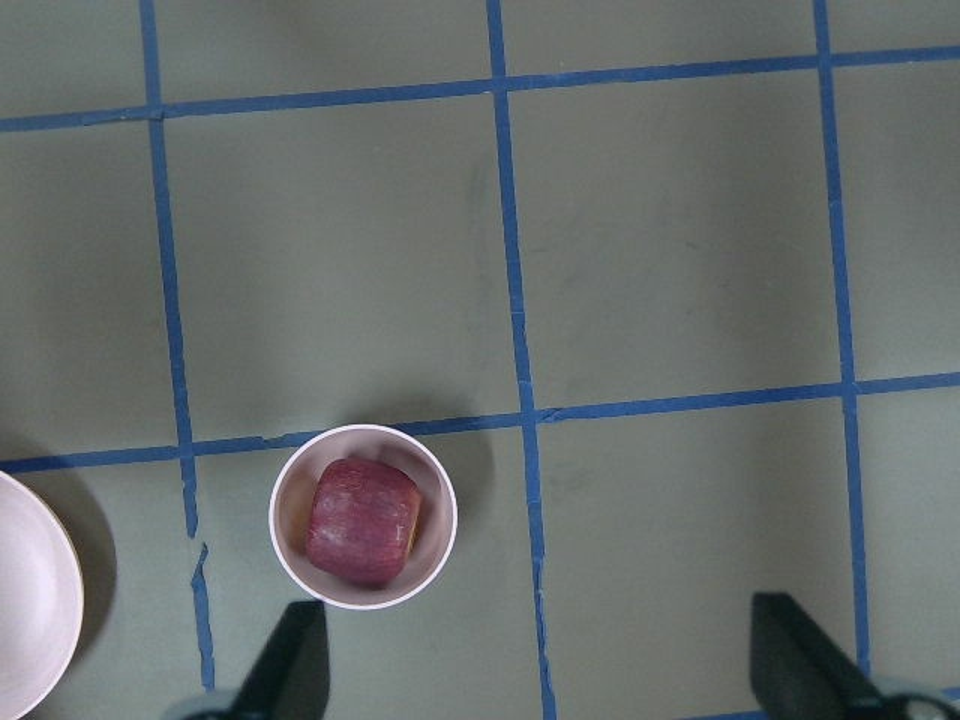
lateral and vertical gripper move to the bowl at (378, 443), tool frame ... 9 centimeters left / 3 centimeters down
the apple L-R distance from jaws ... 9 centimeters left
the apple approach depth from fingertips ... 28 centimeters
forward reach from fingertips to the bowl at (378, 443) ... 31 centimeters
